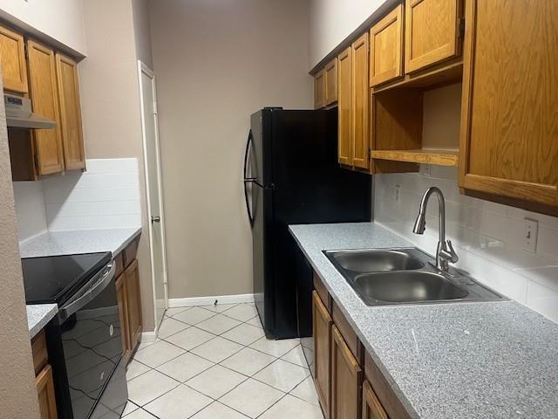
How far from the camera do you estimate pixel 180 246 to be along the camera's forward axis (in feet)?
12.5

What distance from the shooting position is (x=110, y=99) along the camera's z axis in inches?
116

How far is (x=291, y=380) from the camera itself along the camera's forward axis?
266 centimetres

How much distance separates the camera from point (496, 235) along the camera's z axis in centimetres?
162

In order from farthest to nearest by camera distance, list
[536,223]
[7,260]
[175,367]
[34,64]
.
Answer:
[175,367]
[34,64]
[536,223]
[7,260]

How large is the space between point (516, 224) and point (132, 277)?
2.41 m

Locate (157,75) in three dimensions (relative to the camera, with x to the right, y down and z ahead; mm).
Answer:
(-1029, -1132, 3551)

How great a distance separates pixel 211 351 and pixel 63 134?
1.78 metres

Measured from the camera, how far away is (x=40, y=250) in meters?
2.50

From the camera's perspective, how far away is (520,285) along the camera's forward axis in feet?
4.89

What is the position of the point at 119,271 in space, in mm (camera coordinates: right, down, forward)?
(-1005, 386, 2635)

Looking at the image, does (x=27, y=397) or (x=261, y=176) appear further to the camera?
(x=261, y=176)

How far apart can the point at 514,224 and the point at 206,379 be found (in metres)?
2.06

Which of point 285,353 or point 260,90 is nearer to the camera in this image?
point 285,353

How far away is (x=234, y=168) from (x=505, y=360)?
2.90m

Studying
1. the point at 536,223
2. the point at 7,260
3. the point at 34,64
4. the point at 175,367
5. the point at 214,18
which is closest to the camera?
the point at 7,260

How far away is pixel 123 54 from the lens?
289 cm

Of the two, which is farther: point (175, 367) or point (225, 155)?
point (225, 155)

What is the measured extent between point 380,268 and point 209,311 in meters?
2.00

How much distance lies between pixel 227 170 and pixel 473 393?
3005 millimetres

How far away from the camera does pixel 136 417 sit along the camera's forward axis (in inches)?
91.7

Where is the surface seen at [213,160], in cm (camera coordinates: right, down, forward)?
(-58, -44, 373)

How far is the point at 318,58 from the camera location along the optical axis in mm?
3270
